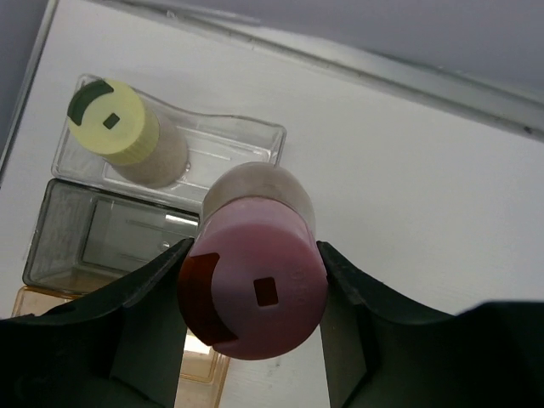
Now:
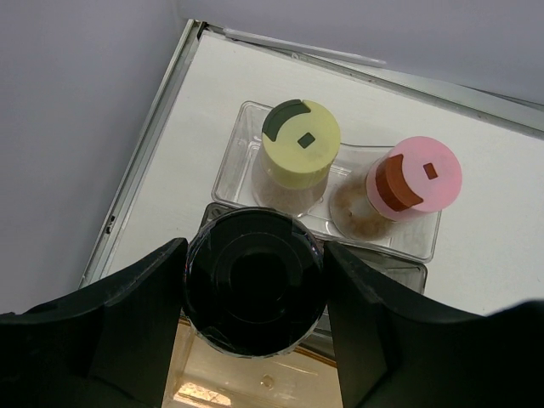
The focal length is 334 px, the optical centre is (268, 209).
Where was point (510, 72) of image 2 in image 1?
[378, 30]
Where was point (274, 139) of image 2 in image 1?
[79, 123]
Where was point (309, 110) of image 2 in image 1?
[112, 90]
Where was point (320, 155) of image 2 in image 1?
[126, 134]
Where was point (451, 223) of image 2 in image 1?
[318, 185]
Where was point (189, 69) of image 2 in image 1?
[51, 34]
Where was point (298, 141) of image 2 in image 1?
[104, 123]
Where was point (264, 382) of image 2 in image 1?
hidden
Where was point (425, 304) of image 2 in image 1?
on the gripper
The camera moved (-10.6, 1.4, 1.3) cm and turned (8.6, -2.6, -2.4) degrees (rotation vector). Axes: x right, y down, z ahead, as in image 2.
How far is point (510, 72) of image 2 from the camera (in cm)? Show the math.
Match in image 1: (378, 30)
Lens distortion: small
With the camera's turn undone = (378, 30) rotated by (-8.6, 2.6, 2.4) degrees = (393, 93)
Parallax in x = 393 - 510 = -117 px
Pixels from centre = 393 - 268 = 125 px
Depth = (focal length · move right - pixels from centre · move ahead) / parallax = (334 · (-10.6) - 125 · 1.3) / (-117) = (-3540.4 - 162.5) / (-117) = -3702.9 / (-117) = 31.6 cm
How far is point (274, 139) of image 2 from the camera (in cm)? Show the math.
Match in image 1: (79, 123)
Lens distortion: small
With the camera's turn undone = (79, 123) rotated by (-8.6, 2.6, 2.4) degrees = (106, 169)
Parallax in x = 106 - 274 = -168 px
Pixels from centre = 106 - 268 = -162 px
Depth = (focal length · move right - pixels from centre · move ahead) / parallax = (334 · (-10.6) - (-162) · 1.3) / (-168) = (-3540.4 - (-210.6)) / (-168) = -3329.8 / (-168) = 19.8 cm
